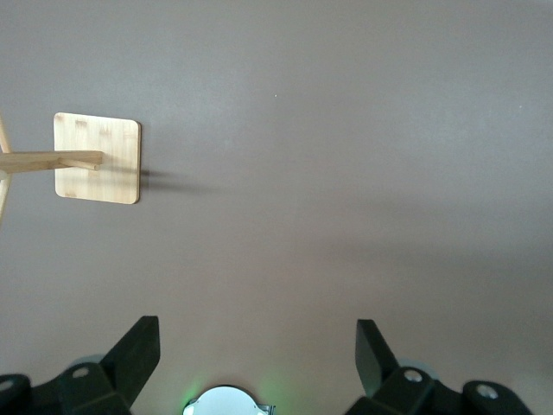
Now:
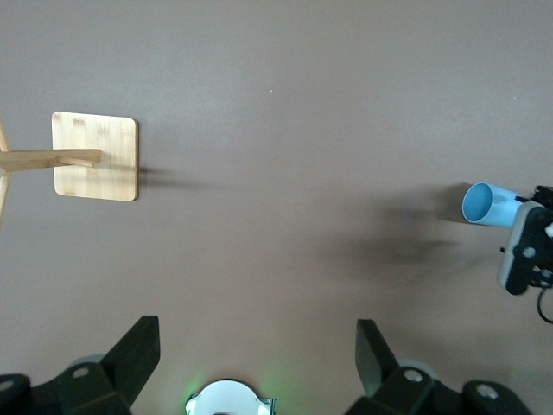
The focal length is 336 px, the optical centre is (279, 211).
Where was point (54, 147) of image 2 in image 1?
[56, 148]
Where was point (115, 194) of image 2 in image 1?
[116, 197]
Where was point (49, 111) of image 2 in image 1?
[52, 111]
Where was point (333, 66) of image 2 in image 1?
[338, 71]
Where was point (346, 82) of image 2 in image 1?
[351, 88]
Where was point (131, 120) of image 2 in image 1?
[134, 122]
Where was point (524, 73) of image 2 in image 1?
[531, 81]
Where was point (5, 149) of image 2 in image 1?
[6, 150]
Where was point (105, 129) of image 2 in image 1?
[108, 131]
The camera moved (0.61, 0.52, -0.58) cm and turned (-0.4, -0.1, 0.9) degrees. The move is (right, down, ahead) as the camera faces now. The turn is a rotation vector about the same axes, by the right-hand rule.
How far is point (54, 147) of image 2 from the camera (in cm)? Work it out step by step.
In image 1: (56, 148)
Lens distortion: small
With the camera's turn undone = (56, 148) rotated by (0.4, 0.1, -0.9) degrees = (56, 149)
Disparity in x = 56 - 54 = 2 px, too small to triangulate
Estimated depth ≈ 63.5 cm
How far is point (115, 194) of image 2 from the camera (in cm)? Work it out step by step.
In image 1: (116, 197)
Lens distortion: small
With the camera's turn undone = (116, 197) rotated by (0.4, 0.1, -0.9) degrees = (116, 197)
Disparity in y = 197 - 194 = 3 px, too small to triangulate
Estimated depth ≈ 65.2 cm
